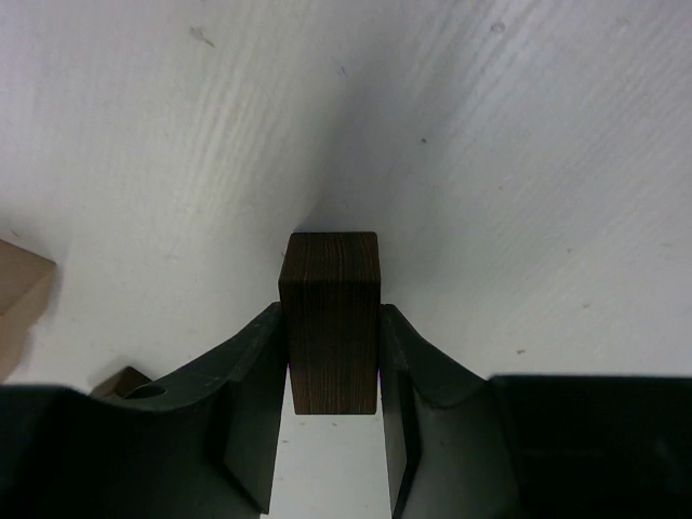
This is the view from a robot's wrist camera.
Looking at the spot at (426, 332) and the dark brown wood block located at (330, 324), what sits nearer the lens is the dark brown wood block located at (330, 324).
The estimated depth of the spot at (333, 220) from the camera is 14.4 centimetres.
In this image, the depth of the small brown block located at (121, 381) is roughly 18.1 centimetres.
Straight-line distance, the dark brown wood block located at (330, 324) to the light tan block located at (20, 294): 10.8 centimetres.
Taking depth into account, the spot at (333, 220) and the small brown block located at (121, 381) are 12.1 centimetres apart.
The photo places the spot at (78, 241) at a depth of 15.1 centimetres.
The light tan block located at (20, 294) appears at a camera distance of 14.2 centimetres.
